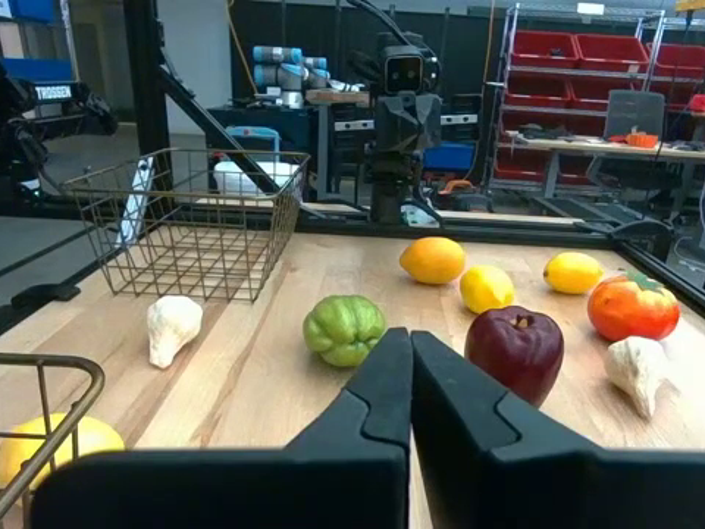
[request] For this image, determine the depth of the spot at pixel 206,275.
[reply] 59.0 cm
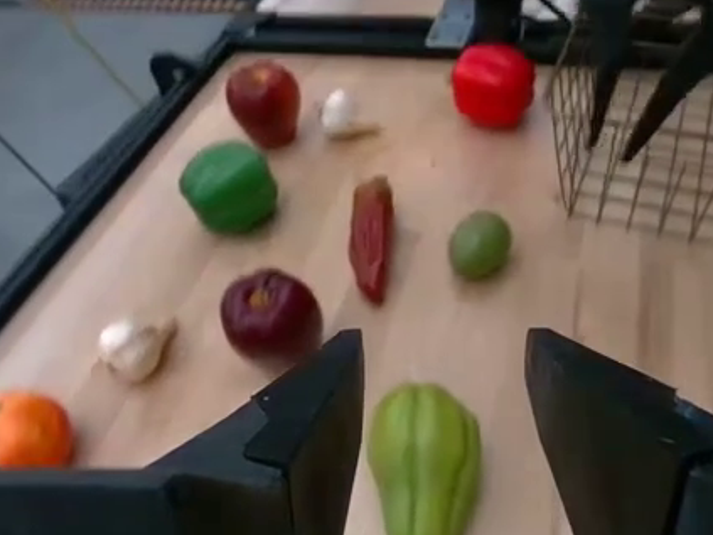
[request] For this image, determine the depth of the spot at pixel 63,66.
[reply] 273.7 cm
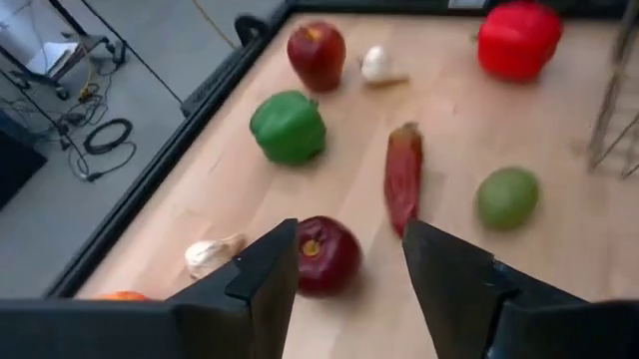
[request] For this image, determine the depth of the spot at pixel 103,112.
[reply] 215.4 cm
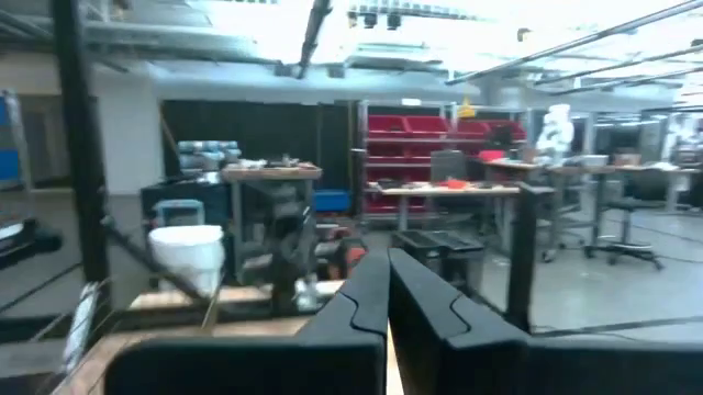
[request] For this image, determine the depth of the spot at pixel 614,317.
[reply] 254.0 cm
